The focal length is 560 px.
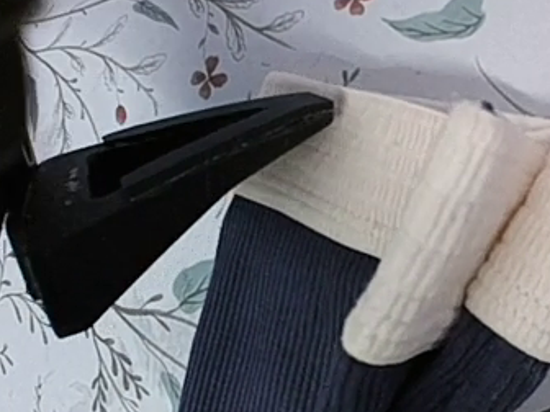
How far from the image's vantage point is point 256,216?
0.495 ft

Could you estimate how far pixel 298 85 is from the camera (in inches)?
5.84

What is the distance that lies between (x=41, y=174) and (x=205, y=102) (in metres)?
0.067

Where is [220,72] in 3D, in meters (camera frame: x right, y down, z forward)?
(-0.018, -0.043, 0.178)

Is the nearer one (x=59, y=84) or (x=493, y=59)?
(x=493, y=59)

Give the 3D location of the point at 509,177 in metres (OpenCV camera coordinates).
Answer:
(0.032, -0.004, 0.073)

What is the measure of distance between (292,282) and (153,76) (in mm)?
98

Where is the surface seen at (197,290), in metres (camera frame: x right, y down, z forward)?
(-0.025, 0.026, 0.174)

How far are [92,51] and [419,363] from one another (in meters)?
0.186

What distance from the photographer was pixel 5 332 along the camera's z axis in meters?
0.234

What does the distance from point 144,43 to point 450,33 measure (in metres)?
0.113

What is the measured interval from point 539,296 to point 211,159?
0.067m

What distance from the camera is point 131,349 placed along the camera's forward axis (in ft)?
0.618

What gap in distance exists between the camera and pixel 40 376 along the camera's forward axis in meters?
0.218

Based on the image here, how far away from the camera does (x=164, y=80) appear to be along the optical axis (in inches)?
7.53

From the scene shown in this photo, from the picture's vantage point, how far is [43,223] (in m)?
0.099

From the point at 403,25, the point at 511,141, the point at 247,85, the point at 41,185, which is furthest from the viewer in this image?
the point at 247,85

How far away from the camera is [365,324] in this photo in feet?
0.270

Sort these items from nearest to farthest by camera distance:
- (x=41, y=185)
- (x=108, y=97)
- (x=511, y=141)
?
(x=511, y=141)
(x=41, y=185)
(x=108, y=97)

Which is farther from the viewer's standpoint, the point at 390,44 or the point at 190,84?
the point at 190,84

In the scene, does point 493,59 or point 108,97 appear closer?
point 493,59

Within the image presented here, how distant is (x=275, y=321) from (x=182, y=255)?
50 mm

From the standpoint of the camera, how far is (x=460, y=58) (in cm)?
13.6
